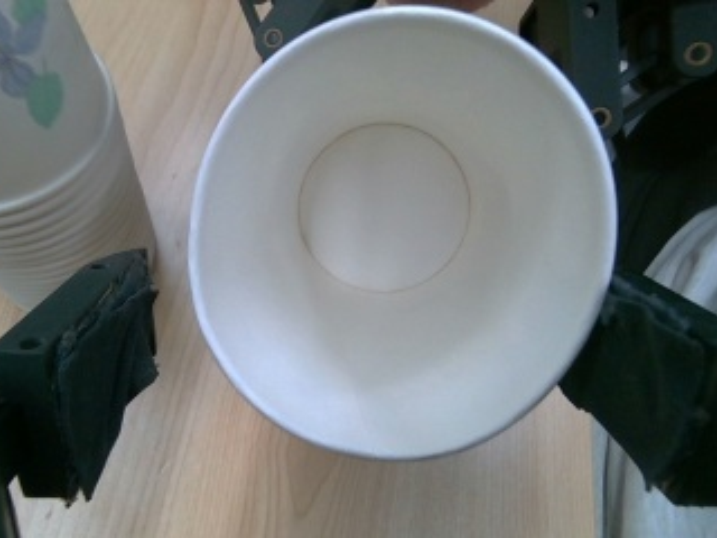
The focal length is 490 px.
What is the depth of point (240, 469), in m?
0.20
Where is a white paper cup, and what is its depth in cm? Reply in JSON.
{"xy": [402, 236], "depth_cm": 11.3}
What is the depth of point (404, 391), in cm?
9.0
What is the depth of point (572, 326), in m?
0.08
